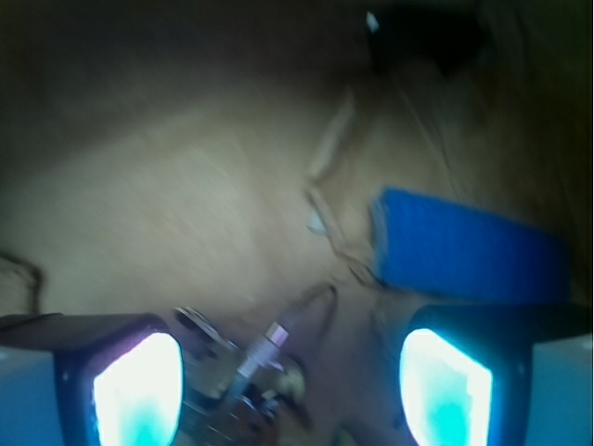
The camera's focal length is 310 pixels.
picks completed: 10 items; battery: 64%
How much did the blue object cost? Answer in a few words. Can't tell from the photo.
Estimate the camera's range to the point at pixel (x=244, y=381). About 9.8 centimetres
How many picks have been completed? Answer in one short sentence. 10 items have been picked so far.
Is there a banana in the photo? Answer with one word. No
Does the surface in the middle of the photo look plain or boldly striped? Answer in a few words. Mostly plain.
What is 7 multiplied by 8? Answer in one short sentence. 7 multiplied by 8 is 56.
